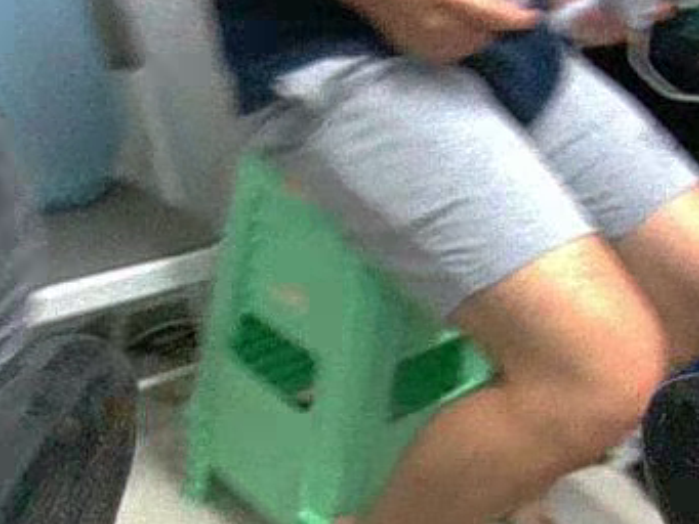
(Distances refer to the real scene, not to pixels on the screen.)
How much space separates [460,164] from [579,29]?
326mm

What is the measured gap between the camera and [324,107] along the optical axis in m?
0.750

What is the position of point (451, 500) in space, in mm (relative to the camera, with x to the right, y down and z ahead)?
(95, 221, 758)

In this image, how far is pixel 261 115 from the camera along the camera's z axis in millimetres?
823

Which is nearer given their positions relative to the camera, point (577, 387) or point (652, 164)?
point (577, 387)

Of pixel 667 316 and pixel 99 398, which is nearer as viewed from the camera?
pixel 99 398

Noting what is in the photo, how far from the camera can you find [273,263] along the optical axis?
0.982 m

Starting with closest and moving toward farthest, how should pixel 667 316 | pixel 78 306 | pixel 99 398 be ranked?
pixel 99 398 → pixel 667 316 → pixel 78 306

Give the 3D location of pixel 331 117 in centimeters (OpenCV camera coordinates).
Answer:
(-1.6, -12.5, 75.2)

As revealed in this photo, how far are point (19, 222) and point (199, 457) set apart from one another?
2.399 ft

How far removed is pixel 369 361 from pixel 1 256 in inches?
19.51

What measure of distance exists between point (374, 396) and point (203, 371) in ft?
0.925

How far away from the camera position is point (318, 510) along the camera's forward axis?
0.970m

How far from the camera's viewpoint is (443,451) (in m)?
0.750

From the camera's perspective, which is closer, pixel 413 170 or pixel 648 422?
pixel 648 422

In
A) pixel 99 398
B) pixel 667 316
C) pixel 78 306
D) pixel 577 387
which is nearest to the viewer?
pixel 99 398

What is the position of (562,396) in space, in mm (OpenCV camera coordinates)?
(175, 111, 682)

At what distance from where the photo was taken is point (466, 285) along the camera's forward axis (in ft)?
2.313

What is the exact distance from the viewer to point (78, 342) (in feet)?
0.305

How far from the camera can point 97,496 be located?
0.086m

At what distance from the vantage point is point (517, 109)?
837 millimetres

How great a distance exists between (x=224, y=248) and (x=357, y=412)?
0.266 metres

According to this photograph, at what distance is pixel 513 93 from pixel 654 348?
288mm
